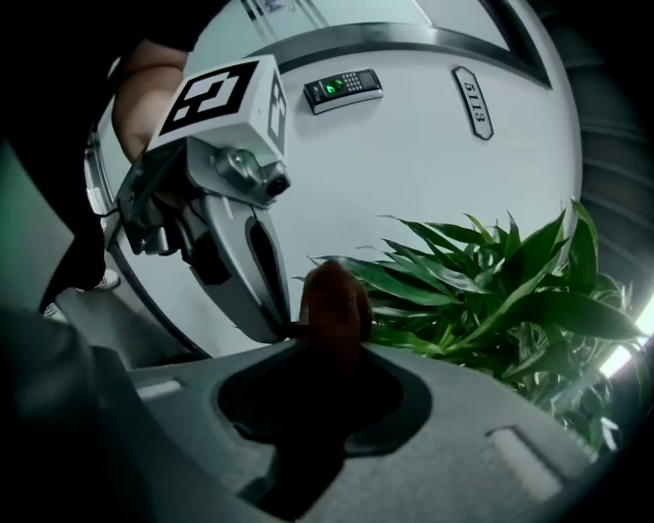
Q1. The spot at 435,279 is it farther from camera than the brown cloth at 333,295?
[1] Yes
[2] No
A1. 1

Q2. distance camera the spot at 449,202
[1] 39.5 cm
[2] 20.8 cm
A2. 1

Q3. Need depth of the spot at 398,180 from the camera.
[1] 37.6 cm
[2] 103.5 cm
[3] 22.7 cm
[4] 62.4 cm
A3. 1

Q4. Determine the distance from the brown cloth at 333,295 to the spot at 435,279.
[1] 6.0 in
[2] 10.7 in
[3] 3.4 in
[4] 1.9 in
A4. 1

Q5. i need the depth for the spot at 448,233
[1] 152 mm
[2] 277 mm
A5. 2

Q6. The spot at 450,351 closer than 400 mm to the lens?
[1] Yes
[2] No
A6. 1

